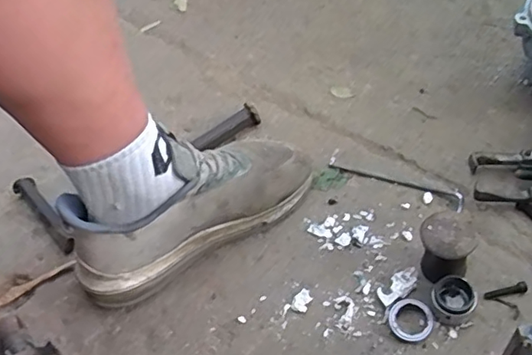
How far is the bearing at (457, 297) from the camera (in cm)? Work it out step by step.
Endpoints: (453, 275), (453, 324)
Real span ~ 5.2 cm
Span in pixels = 324 - 275 = 49 px
Focal length ~ 540 px
Depth = focal length * real span / span in pixels = 540 * 5.2 / 49 = 57.3 cm
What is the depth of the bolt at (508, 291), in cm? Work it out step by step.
Endpoints: (483, 299), (527, 286)
Real span ~ 4.9 cm
Span in pixels = sqrt((527 - 483)**2 + (299 - 286)**2) = 46 px
Depth = focal length * real span / span in pixels = 540 * 4.9 / 46 = 57.5 cm
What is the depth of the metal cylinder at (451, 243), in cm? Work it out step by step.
Endpoints: (435, 213), (435, 283)
Real span ~ 7.5 cm
Span in pixels = 283 - 213 = 70 px
Depth = focal length * real span / span in pixels = 540 * 7.5 / 70 = 57.9 cm
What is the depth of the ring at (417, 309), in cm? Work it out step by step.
Endpoints: (386, 320), (434, 320)
Real span ~ 5.1 cm
Span in pixels = 434 - 386 = 48 px
Depth = focal length * real span / span in pixels = 540 * 5.1 / 48 = 57.4 cm
